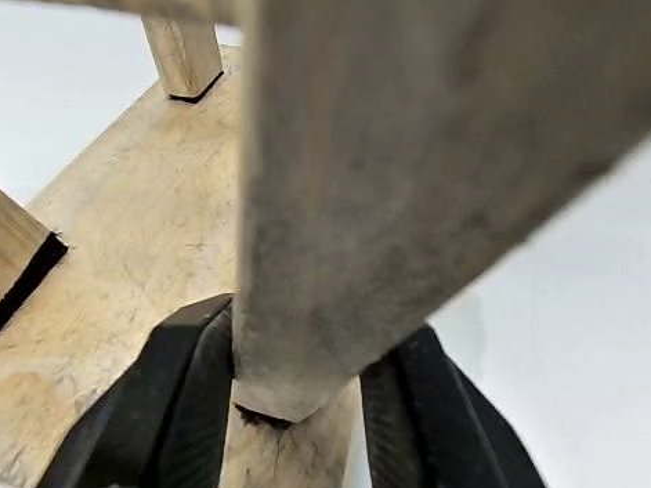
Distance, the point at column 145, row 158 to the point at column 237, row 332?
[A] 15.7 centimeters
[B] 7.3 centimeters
[A]

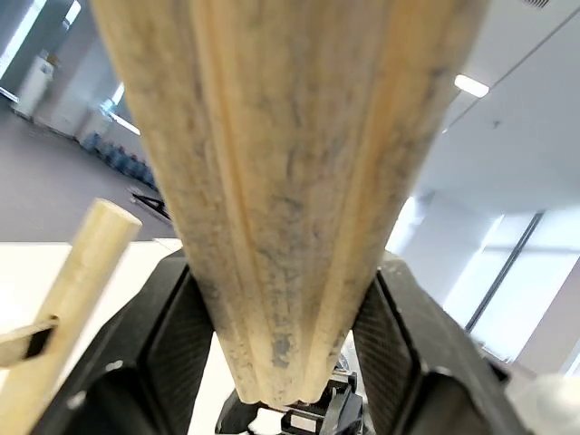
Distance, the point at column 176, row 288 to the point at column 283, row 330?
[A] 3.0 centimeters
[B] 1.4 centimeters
[A]

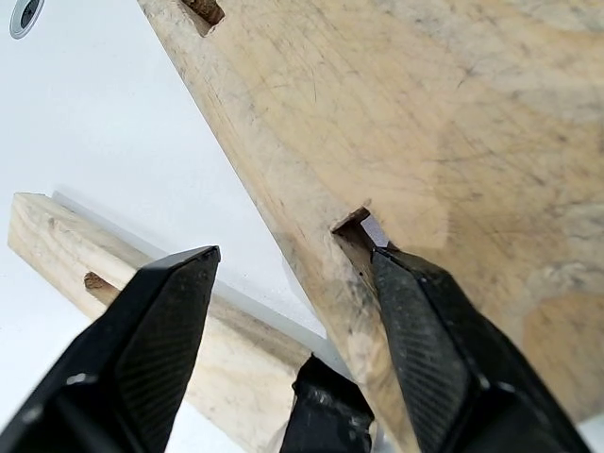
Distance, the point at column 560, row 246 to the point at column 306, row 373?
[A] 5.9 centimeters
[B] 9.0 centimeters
[B]

